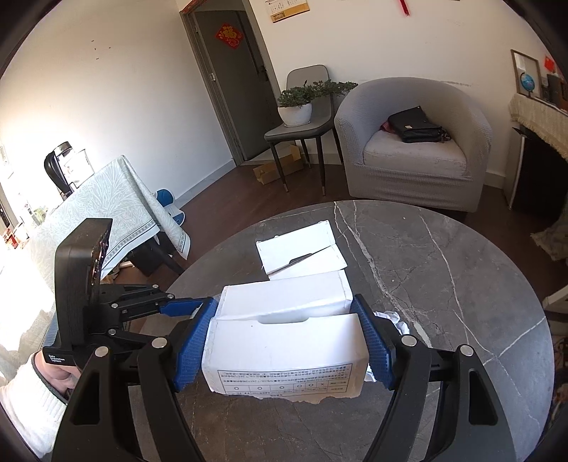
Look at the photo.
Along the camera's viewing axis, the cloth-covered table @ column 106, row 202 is 0.499 m out.
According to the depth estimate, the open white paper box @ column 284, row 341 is 0.091 m from the camera.
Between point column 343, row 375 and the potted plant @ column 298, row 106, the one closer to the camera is point column 343, row 375.
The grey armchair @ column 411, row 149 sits 0.758 m from the camera.
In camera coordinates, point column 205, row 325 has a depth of 0.094 m.
